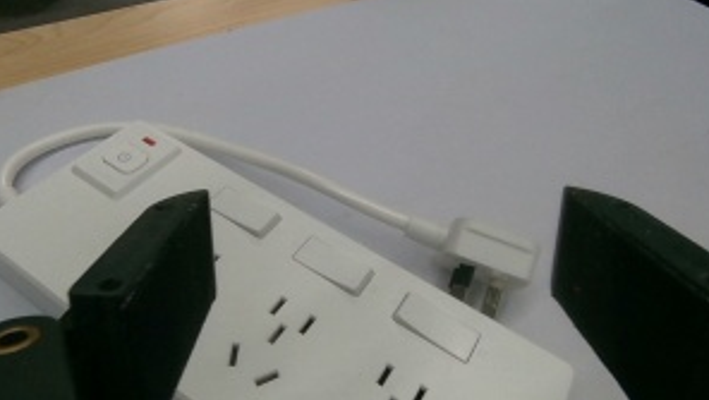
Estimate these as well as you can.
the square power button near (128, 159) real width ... 0.036 m
